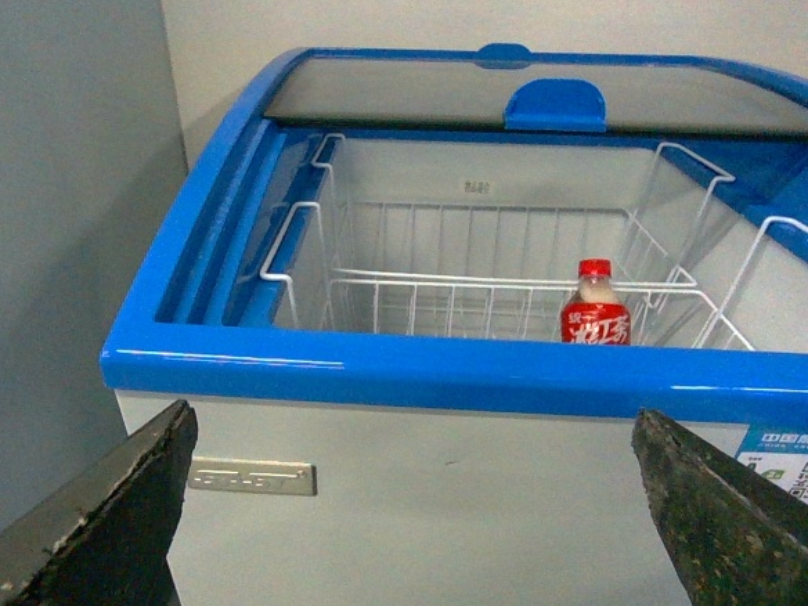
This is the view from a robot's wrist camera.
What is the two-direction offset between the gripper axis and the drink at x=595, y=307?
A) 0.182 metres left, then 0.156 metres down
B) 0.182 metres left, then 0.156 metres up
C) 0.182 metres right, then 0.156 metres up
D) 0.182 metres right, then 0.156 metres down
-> D) 0.182 metres right, then 0.156 metres down
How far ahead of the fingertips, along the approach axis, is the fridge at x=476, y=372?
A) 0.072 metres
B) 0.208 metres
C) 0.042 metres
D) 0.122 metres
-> D) 0.122 metres
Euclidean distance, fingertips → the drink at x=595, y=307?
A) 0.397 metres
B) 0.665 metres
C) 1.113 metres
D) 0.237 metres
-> A) 0.397 metres
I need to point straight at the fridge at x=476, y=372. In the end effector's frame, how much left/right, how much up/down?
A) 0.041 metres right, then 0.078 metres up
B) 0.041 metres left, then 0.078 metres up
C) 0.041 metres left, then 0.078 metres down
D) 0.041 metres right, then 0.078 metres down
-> D) 0.041 metres right, then 0.078 metres down
